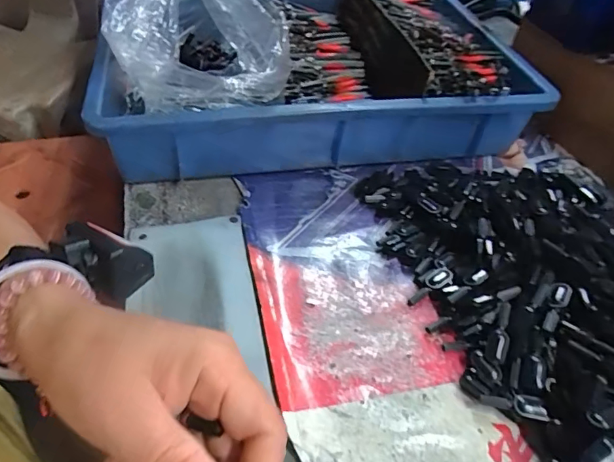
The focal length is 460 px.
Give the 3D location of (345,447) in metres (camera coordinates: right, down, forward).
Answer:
(0.023, 0.133, 0.289)

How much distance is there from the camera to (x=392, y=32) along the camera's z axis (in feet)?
1.61

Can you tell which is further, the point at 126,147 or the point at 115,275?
the point at 126,147

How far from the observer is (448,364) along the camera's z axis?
0.33 m

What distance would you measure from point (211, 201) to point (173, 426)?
274 millimetres

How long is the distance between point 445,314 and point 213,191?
9.25 inches

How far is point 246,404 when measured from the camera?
0.19 metres

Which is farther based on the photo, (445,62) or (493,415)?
(445,62)

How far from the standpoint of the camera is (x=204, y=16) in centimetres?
51.8

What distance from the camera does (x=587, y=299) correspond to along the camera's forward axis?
0.32 metres

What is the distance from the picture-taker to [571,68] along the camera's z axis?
0.48m

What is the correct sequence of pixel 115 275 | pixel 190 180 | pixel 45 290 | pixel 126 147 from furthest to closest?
pixel 190 180, pixel 126 147, pixel 115 275, pixel 45 290

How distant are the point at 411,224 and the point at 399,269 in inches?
1.87

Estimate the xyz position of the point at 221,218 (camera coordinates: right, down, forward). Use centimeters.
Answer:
(-7.5, -1.1, 40.5)

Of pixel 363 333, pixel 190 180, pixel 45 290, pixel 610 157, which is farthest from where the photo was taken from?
pixel 610 157

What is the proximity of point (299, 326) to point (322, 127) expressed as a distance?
0.600 feet

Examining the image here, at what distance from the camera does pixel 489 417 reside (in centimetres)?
31.1

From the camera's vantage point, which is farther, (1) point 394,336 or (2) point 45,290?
(1) point 394,336

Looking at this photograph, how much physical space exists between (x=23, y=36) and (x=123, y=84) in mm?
921

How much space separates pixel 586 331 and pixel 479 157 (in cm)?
23.8

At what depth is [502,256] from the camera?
1.196 ft

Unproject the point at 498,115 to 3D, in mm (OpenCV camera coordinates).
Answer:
(184, -111, 452)

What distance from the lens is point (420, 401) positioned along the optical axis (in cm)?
31.4
